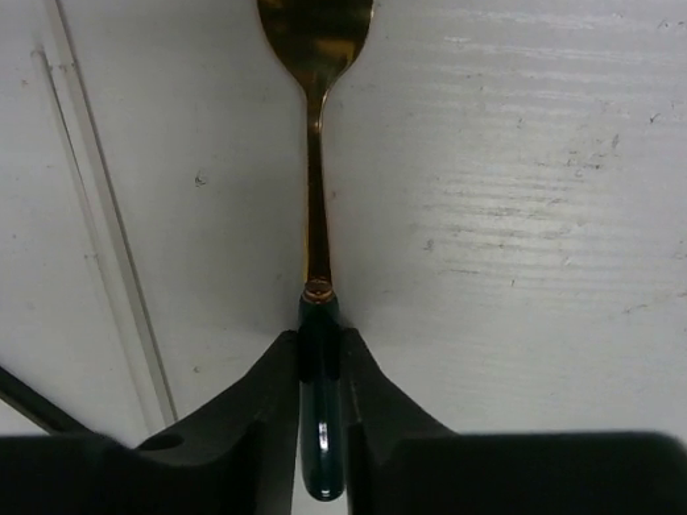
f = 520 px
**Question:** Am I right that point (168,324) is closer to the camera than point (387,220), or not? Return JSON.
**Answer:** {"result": false}

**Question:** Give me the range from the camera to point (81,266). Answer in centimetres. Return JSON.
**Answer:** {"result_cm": 14.3}

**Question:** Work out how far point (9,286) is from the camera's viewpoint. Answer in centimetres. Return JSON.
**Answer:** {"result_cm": 14.8}

